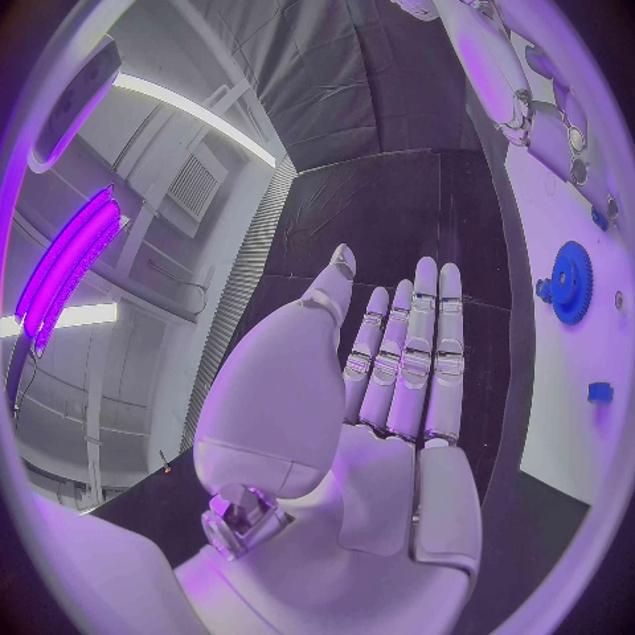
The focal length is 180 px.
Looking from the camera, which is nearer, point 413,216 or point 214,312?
point 413,216

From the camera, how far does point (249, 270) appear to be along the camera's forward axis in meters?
1.500

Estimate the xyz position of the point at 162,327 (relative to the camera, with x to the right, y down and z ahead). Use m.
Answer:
(-1.899, 0.087, 1.672)

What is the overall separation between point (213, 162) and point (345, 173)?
1835 mm

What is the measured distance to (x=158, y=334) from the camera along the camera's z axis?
64.15 inches

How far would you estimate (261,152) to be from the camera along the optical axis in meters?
1.558

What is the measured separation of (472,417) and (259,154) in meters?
2.312

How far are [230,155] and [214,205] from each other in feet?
2.156

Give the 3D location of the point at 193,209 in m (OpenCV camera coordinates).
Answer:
(-1.523, -1.050, 1.710)

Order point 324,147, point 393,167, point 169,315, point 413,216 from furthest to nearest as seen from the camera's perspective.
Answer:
point 169,315 → point 324,147 → point 393,167 → point 413,216

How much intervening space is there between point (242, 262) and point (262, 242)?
0.875 feet

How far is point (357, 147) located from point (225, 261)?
63.44 inches

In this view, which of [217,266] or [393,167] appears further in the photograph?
[217,266]

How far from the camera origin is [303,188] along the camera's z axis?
1.318m

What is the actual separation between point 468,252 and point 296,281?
891mm

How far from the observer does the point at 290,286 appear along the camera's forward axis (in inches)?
41.96

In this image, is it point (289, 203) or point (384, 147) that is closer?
point (384, 147)

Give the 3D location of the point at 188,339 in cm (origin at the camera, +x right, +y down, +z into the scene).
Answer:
(-144.9, 18.4, 166.9)

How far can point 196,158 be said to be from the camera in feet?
5.018

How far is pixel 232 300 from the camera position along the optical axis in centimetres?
150.7

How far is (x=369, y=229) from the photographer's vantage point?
880 millimetres

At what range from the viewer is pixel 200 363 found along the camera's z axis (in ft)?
5.000

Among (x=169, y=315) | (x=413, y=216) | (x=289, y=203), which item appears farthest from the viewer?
(x=169, y=315)
